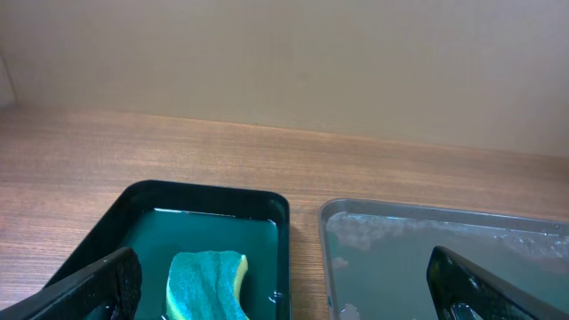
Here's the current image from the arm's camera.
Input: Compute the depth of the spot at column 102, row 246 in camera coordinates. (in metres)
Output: 0.275 metres
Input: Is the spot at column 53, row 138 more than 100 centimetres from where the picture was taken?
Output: nope
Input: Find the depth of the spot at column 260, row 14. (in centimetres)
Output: 49.9 centimetres
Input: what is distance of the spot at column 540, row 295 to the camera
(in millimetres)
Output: 307 millimetres
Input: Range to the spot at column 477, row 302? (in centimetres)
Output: 7.2 centimetres
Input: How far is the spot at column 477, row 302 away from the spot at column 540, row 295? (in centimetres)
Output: 34.4 centimetres
